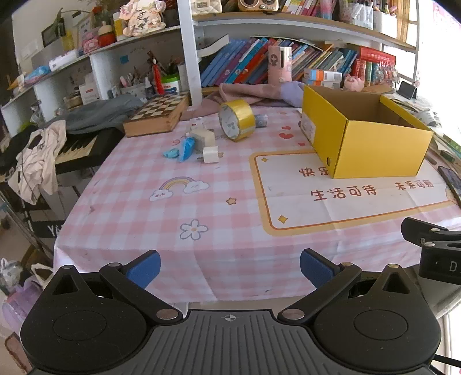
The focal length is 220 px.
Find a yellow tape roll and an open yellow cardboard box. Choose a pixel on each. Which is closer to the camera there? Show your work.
Yellow tape roll: at (236, 119), depth ≈ 44.6 cm
Open yellow cardboard box: at (371, 150), depth ≈ 31.9 cm
Compare the depths: 31.9 < 44.6
Answer: open yellow cardboard box
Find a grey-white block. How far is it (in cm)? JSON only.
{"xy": [203, 138], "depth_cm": 43.0}
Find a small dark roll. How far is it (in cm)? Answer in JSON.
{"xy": [260, 120], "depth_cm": 51.9}
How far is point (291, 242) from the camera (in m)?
0.278
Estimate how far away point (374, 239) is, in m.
0.270
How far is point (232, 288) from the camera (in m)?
0.341
